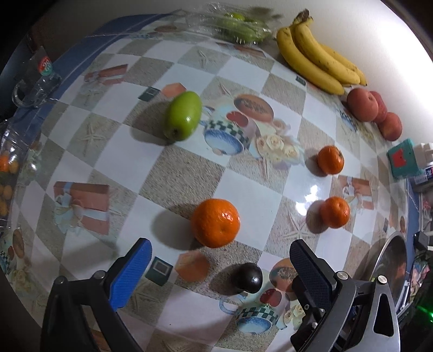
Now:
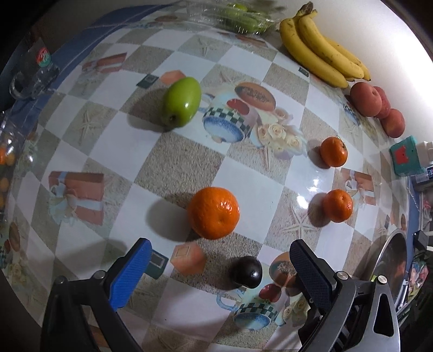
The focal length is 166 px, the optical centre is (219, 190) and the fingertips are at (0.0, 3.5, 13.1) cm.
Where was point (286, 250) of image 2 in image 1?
[285, 256]
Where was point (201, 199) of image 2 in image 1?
[203, 211]
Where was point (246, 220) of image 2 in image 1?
[247, 228]
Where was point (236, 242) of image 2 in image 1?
[237, 250]
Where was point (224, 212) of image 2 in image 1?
[225, 223]
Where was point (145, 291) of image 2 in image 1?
[151, 297]
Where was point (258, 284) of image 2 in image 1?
[258, 289]
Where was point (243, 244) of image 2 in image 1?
[244, 252]
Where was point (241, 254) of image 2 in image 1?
[242, 261]
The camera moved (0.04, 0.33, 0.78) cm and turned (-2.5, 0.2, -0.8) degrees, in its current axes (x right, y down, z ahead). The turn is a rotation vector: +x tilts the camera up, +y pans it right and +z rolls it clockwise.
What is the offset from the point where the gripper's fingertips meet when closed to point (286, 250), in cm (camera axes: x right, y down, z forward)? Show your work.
In image 1: (285, 256)
Lens distortion: too large to triangulate
Estimated depth ≈ 15.0 cm
Right of the camera ≈ 6.8 cm
Down from the camera ≈ 6.1 cm
From the fingertips = (right, down, depth) − fingertips = (6.8, 6.1, 15.0) − (0.0, 3.5, 13.1) = (6.8, 2.6, 1.9) cm
If I closed now, would that point be between the fingertips? no
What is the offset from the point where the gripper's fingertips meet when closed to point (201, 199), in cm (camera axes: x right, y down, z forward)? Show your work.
In image 1: (203, 211)
Lens distortion: small
Without the rotation = (203, 211) rotated by (2.5, -0.2, 0.8) degrees = (202, 203)
Disparity in y = 203 − 199 = 4 px, too small to triangulate
Estimated depth ≈ 11.3 cm
Right of the camera = (x − centre x) × depth / focal length = (201 − 219) × 11.3 / 166 = -1.2 cm
Down from the camera = (y − centre y) × depth / focal length = (199 − 190) × 11.3 / 166 = 0.6 cm
From the fingertips = (right, down, depth) − fingertips = (-1.2, 0.6, 11.3) − (0.0, 3.5, 13.1) = (-1.2, -2.9, -1.8) cm
If I closed now, would that point be between the fingertips? no
